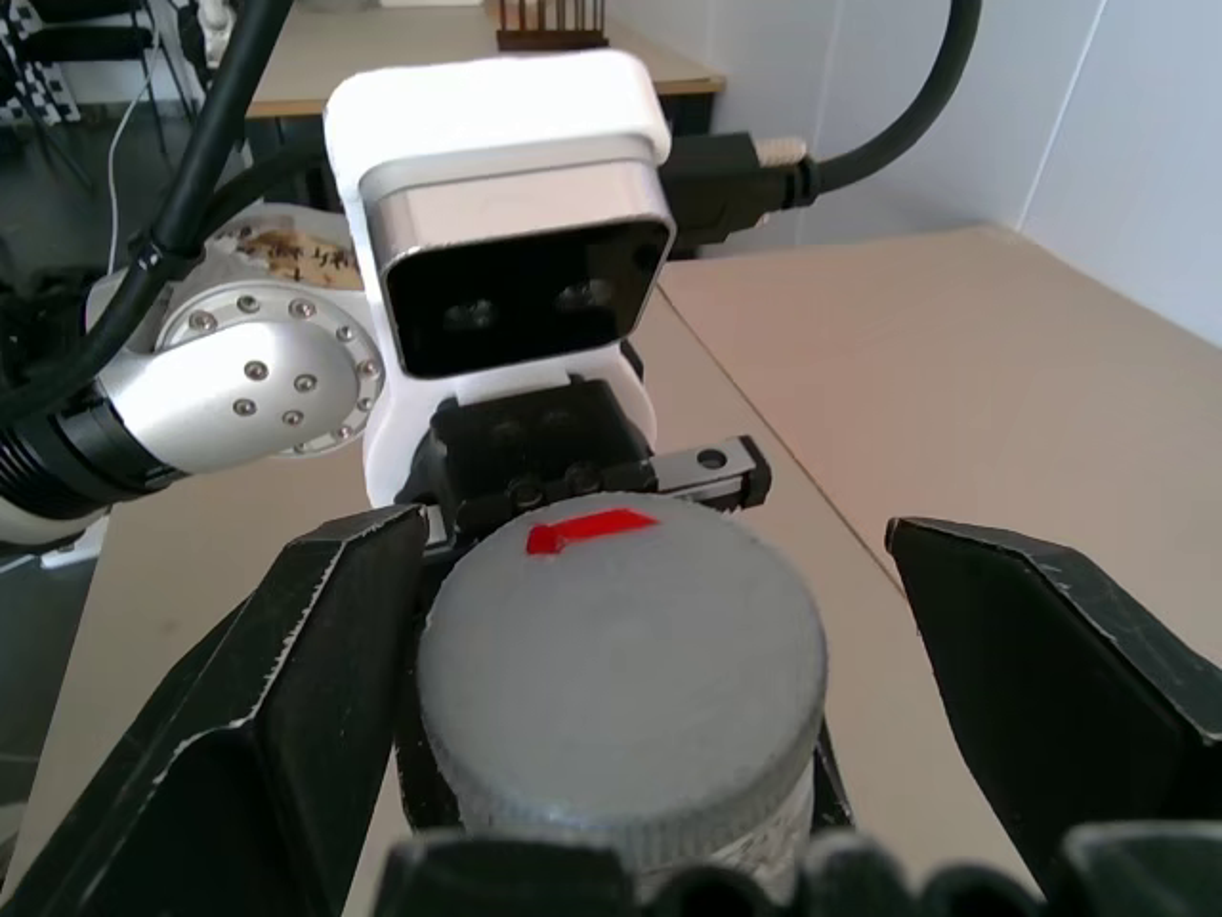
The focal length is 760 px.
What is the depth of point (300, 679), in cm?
6.3
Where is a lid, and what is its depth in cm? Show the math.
Pixel: (621, 660)
Edges: (417, 668), (821, 714)
Size in pixels = sqrt((821 - 417)**2 + (714 - 668)**2) = 407 px
Real size ~ 4.5 cm
Distance = focal length * real size / size in pixels = 760 * 4.5 / 407 = 8.4 cm
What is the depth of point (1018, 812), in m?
0.075
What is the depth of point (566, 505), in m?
0.108
